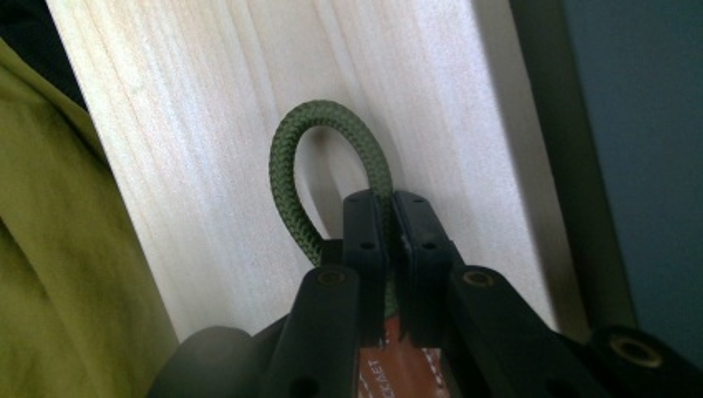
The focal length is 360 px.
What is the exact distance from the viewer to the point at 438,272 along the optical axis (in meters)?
0.073

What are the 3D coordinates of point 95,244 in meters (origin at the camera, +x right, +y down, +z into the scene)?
(-0.121, 0.022, 0.169)

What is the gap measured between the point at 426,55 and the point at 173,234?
98mm

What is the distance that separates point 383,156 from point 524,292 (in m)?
0.062

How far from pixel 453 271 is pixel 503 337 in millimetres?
18

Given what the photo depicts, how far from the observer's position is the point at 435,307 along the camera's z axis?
0.076 metres

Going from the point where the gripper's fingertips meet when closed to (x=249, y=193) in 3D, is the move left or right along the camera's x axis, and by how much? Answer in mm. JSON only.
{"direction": "left", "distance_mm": 41}

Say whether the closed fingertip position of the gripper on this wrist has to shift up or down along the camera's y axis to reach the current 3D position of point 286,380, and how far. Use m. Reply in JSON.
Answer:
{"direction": "down", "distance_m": 0.018}

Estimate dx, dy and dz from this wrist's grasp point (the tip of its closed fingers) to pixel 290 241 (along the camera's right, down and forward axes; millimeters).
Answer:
(-28, 7, 4)

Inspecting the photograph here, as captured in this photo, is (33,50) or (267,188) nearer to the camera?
(267,188)

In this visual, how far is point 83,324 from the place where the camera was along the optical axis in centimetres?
16.3

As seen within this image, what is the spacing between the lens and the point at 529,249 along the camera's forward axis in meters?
0.108

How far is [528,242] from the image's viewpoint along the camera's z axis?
10.8 cm

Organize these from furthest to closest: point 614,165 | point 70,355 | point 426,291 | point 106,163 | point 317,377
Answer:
point 106,163 > point 70,355 > point 614,165 > point 426,291 > point 317,377

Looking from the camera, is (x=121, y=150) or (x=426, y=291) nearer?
(x=426, y=291)

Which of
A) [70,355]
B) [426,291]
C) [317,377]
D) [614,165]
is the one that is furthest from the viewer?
[70,355]

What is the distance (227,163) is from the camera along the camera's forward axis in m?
0.114

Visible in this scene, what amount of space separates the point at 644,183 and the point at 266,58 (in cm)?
11.3

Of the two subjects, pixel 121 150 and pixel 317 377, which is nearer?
pixel 317 377

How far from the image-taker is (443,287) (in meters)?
0.074

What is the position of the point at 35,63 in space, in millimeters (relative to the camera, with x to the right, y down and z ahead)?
(-167, -72, 190)

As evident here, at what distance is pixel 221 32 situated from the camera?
0.107 m

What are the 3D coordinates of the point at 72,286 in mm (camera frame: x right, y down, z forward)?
(-127, 40, 162)

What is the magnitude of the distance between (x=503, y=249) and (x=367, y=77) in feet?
0.215

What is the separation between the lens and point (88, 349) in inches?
6.44

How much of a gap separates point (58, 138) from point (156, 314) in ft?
0.324

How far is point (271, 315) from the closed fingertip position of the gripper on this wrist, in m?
0.049
